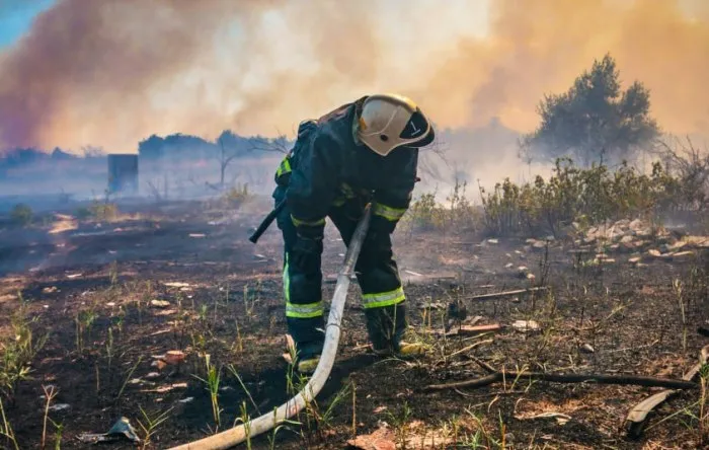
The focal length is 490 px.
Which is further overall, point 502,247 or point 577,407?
point 502,247

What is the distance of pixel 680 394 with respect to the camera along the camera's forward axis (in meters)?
2.11

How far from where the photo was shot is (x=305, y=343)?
298cm

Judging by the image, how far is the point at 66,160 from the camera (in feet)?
107

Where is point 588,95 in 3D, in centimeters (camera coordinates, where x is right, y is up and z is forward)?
(1150, 633, 2380)

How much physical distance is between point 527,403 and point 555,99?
85.4ft

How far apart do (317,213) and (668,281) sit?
12.2 ft

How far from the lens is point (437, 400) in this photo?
2316 millimetres

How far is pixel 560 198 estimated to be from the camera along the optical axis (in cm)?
785

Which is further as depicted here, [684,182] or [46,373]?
[684,182]

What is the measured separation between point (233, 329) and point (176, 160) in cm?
3183

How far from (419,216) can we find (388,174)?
21.8ft

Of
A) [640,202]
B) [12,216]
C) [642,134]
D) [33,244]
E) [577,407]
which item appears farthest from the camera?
[642,134]

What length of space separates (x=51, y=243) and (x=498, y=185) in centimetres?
896

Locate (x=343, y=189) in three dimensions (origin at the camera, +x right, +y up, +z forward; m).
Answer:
(-0.07, 0.23, 3.06)

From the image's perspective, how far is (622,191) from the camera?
743cm

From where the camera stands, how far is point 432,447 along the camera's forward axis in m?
1.78

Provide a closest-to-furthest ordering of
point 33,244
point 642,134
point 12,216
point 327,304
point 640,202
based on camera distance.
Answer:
point 327,304
point 640,202
point 33,244
point 12,216
point 642,134

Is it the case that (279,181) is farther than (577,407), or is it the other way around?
(279,181)

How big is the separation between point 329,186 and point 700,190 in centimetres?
859

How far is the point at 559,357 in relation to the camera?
271 cm

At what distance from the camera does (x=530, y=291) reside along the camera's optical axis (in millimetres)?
4523

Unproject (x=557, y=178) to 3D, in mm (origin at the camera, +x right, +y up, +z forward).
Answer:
(3368, 764, 8047)
